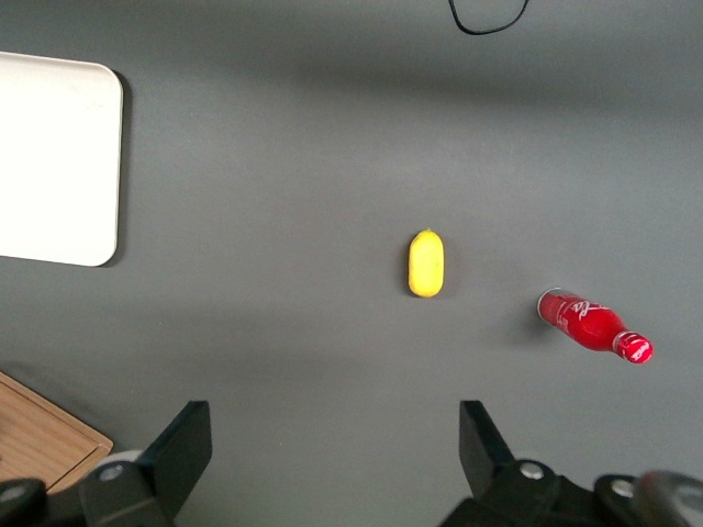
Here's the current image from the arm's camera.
- From the camera's perspective, does the coke bottle sit right or left of the hand?
(a) left
(b) right
- b
- Should the gripper move to the right or to the left in order to line up with the yellow lemon?
(a) right
(b) left
- a
